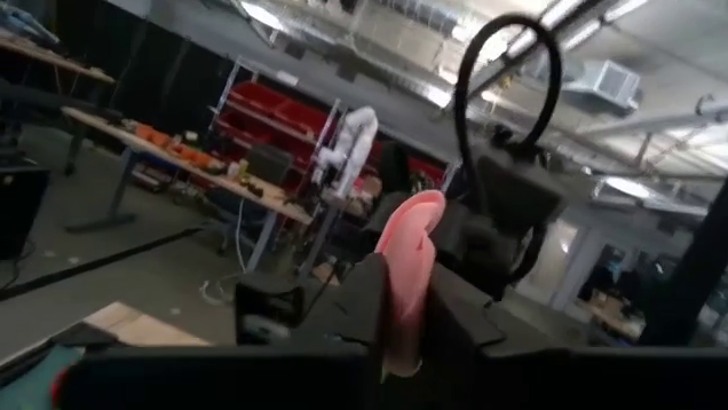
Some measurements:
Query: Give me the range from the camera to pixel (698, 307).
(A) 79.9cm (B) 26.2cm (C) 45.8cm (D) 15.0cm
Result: C
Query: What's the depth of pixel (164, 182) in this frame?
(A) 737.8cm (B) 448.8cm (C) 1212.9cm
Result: B
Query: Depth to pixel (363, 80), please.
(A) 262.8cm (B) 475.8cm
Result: B
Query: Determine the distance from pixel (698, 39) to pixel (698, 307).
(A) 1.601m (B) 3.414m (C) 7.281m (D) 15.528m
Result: B
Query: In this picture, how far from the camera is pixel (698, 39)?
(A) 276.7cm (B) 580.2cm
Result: A
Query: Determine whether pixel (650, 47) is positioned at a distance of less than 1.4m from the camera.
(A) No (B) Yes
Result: A
